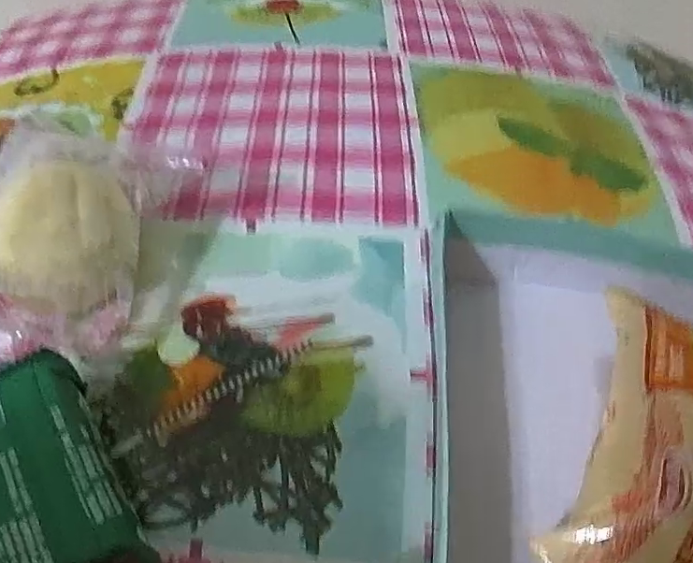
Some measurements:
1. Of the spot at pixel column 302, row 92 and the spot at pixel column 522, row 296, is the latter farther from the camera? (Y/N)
N.
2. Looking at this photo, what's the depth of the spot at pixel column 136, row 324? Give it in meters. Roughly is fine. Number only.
0.18
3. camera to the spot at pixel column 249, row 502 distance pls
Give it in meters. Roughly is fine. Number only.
0.15
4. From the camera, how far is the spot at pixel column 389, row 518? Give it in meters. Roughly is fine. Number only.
0.15
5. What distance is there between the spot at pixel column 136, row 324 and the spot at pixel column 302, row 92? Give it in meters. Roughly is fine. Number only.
0.14
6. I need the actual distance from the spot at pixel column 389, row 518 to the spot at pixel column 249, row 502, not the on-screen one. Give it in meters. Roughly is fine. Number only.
0.04
